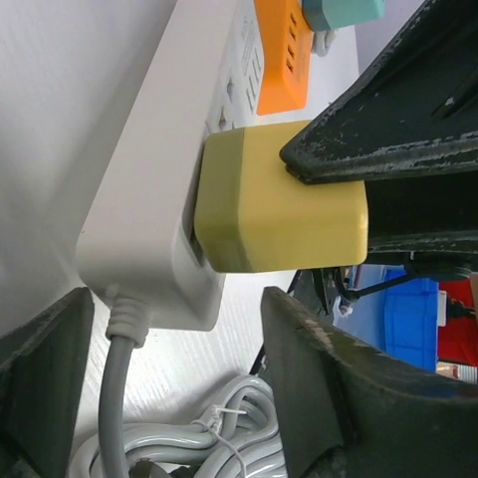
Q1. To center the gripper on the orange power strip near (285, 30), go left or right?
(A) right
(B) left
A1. A

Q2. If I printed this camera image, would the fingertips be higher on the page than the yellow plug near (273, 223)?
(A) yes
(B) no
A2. B

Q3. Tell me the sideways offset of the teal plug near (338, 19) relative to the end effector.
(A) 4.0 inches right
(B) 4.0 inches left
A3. A

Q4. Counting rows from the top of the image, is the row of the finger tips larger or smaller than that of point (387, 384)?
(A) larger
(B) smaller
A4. B

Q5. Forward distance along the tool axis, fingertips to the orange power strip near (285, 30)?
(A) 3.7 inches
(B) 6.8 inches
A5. B

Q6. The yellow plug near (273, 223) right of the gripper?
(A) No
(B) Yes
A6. B

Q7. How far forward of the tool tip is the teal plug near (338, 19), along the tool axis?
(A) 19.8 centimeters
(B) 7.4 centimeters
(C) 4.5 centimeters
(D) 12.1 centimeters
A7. A

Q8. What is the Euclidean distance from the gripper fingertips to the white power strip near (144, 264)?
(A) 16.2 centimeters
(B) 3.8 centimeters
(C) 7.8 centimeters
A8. B

